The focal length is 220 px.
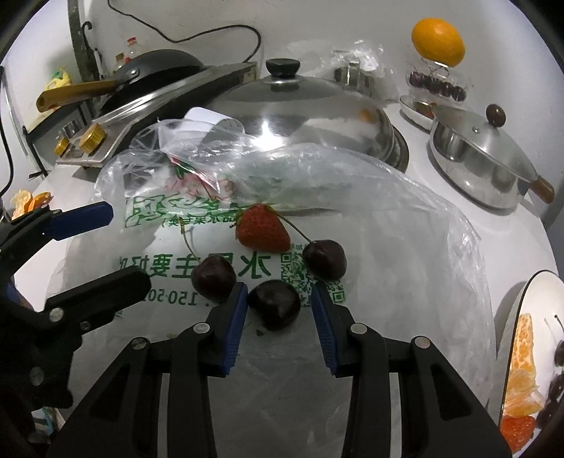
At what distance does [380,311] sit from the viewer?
0.363 feet

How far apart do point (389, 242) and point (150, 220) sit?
195 millimetres

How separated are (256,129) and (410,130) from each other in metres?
0.26

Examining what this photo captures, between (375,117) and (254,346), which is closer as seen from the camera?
(254,346)

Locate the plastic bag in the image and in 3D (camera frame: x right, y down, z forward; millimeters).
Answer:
(388,282), at (64, 31, 115)

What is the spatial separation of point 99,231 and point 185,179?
0.422 feet

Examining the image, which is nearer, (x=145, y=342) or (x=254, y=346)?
(x=145, y=342)

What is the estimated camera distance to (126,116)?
0.734 feet

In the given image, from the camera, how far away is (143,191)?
0.601 ft

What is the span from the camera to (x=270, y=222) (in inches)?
5.59

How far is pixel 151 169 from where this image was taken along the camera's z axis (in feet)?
0.58

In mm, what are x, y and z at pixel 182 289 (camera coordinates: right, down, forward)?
(-70, 43, 141)

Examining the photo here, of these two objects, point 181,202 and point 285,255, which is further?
point 181,202

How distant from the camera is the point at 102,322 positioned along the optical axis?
0.06 metres

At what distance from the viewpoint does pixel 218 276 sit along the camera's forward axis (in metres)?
0.12

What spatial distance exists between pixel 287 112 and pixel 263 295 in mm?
172

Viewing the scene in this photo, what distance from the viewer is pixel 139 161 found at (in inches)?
6.25

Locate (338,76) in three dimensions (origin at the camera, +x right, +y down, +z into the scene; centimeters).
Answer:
(10.8, -28.2, 31.4)
